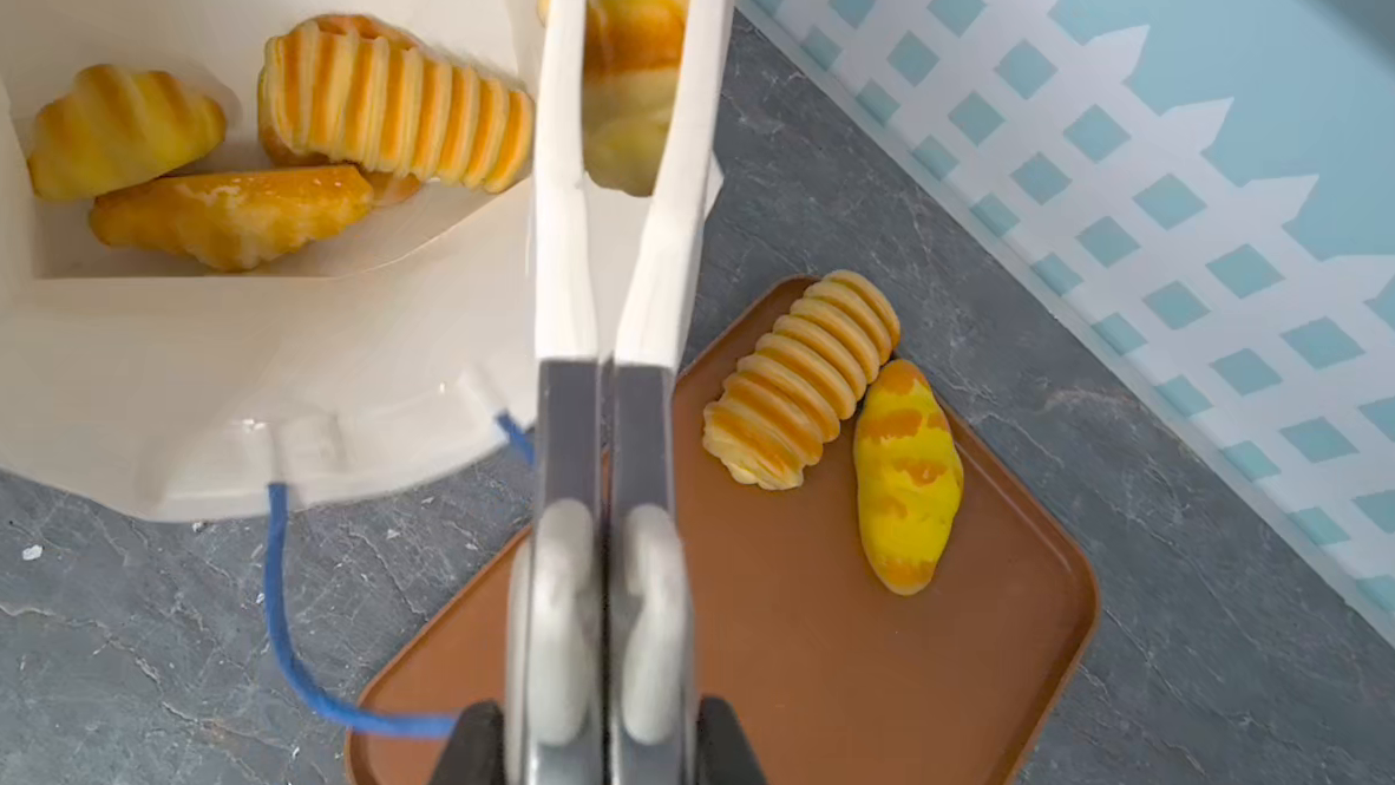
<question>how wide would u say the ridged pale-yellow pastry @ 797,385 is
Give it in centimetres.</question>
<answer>6 cm</answer>
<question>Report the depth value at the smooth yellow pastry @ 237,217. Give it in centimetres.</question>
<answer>40 cm</answer>
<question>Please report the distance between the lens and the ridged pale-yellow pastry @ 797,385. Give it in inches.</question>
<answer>18 in</answer>
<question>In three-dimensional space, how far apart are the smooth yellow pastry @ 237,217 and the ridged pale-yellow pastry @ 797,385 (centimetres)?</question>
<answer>31 cm</answer>
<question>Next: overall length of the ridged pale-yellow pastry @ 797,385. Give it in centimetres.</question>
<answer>14 cm</answer>
